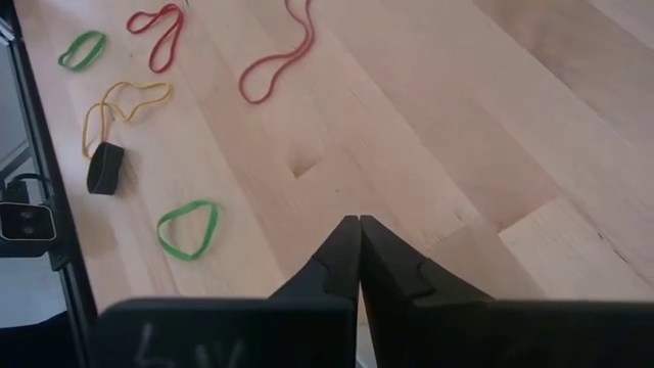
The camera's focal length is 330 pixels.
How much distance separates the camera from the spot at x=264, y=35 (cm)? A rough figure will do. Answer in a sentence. The distance between the lens and the spot at x=264, y=35 is 31 cm.
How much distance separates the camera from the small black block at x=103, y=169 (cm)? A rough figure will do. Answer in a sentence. The distance between the lens and the small black block at x=103, y=169 is 32 cm.
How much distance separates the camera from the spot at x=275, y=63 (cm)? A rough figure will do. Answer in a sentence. The distance between the lens and the spot at x=275, y=63 is 30 cm.
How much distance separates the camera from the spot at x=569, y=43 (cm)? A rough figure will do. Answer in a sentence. The distance between the lens and the spot at x=569, y=43 is 22 cm.
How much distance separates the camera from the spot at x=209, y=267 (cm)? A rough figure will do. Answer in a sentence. The distance between the lens and the spot at x=209, y=267 is 28 cm.
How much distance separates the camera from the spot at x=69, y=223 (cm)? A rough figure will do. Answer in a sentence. The distance between the lens and the spot at x=69, y=223 is 35 cm.
